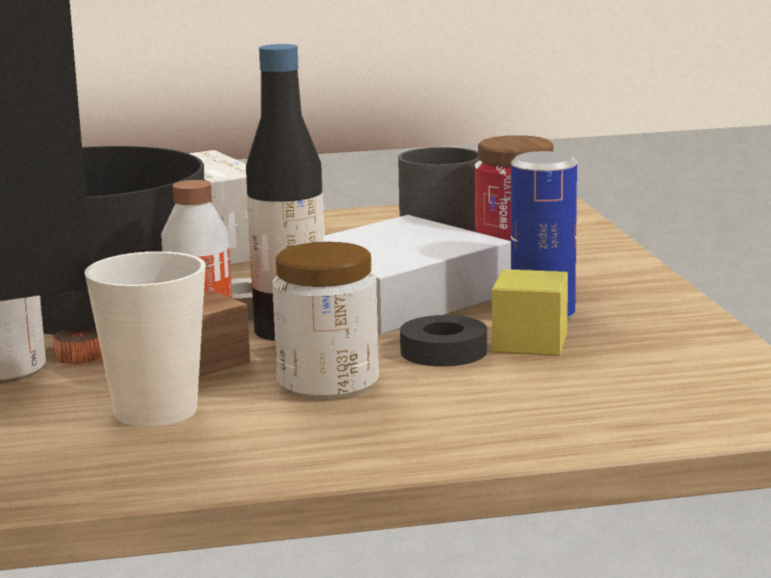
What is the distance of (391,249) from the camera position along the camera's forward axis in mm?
1332

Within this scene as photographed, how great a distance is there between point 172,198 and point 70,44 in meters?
0.252

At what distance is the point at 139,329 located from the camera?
41.84 inches

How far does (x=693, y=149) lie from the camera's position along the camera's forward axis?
19.195ft

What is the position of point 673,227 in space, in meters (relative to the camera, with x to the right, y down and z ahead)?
(0.879, -0.187, 4.813)

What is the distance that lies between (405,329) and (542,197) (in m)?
0.153

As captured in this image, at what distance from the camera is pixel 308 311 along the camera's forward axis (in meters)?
1.109

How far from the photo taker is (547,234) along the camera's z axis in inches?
49.44

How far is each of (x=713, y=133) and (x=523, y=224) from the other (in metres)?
5.028

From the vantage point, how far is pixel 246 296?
4.306ft

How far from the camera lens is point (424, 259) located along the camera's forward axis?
4.270 feet

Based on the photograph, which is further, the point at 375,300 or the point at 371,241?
the point at 371,241

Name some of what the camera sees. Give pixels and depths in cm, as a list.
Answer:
- gear (77, 346): 121.6 cm
- bottle (279, 180): 121.8 cm

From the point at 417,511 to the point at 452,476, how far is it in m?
0.031

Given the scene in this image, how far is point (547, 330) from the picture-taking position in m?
1.205

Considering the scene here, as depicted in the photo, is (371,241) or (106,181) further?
(106,181)

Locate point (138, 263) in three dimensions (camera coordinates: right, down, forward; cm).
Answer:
(-17.7, -1.8, 112.5)

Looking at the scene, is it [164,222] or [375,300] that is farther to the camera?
[164,222]
